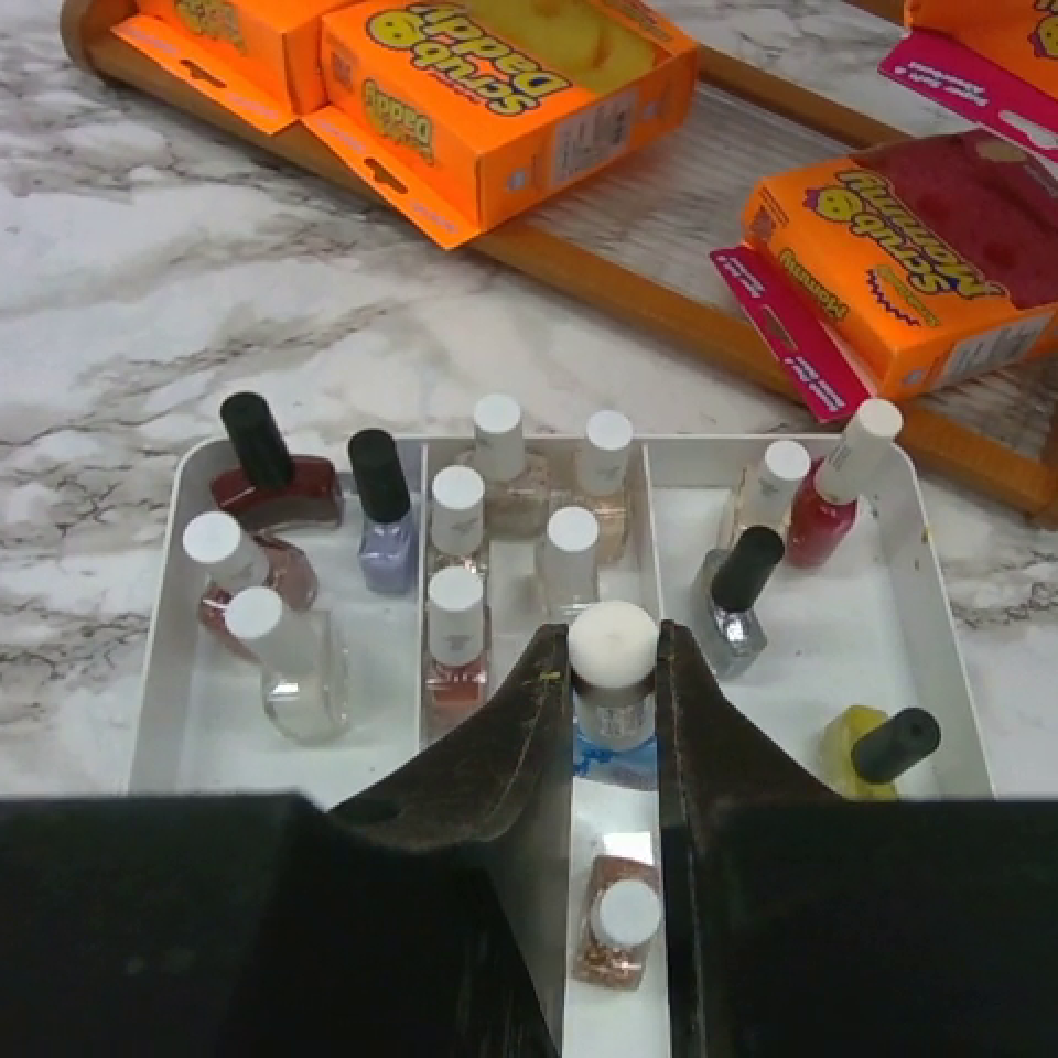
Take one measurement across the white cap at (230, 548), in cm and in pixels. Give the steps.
True span ≈ 1.5 cm
Opposite edges: (207, 572), (246, 533)
Apparent span = √((246 - 207)² + (572 - 533)²) = 55 px
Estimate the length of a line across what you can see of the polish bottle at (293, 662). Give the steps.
True span ≈ 2.5 cm
Opposite edges: (263, 676), (340, 642)
Apparent span = √((340 - 263)² + (676 - 642)²) = 84 px
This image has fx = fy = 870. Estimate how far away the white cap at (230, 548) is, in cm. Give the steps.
Depth = focal length · true span / apparent span = 870 · 1.5 / 55 = 23.7 cm
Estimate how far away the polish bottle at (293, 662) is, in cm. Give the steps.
Depth = focal length · true span / apparent span = 870 · 2.5 / 84 = 25.9 cm
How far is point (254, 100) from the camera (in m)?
0.384
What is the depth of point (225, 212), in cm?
38.7
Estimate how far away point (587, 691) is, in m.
0.136
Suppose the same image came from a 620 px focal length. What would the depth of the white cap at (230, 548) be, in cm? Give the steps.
Depth = focal length · true span / apparent span = 620 · 1.5 / 55 = 16.9 cm
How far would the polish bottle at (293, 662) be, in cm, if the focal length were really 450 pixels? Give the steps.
Depth = focal length · true span / apparent span = 450 · 2.5 / 84 = 13.4 cm
